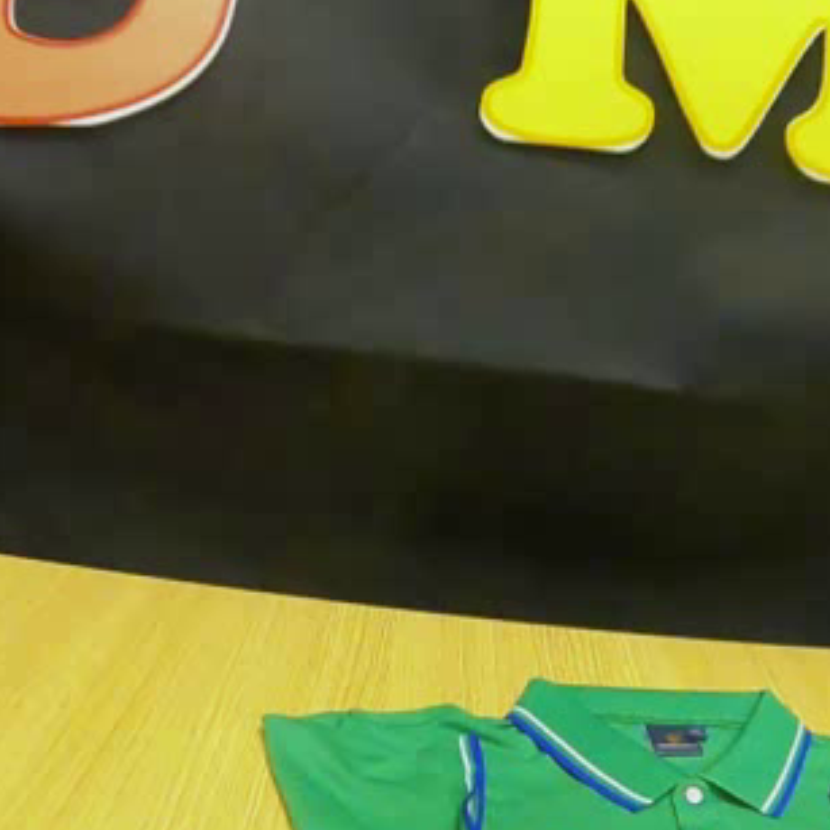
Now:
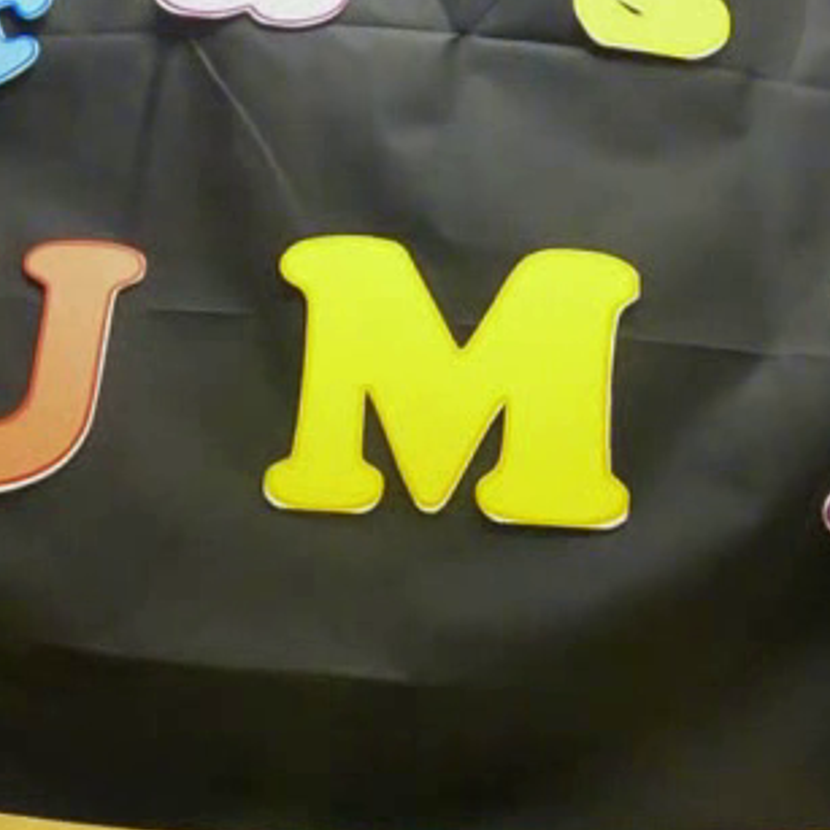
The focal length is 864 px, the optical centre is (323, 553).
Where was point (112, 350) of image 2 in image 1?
out of view
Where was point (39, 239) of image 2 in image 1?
out of view
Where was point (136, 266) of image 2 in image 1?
out of view
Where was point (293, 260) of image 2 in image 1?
out of view
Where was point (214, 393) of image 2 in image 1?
out of view
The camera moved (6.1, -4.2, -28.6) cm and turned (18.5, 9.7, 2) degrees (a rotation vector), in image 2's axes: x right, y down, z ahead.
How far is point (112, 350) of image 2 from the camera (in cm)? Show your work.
Match in image 1: out of view, so can't triangulate
Depth by eye ≈ 78.5 cm
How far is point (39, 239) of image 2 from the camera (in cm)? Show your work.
Match in image 1: out of view, so can't triangulate
Depth by eye ≈ 77.8 cm
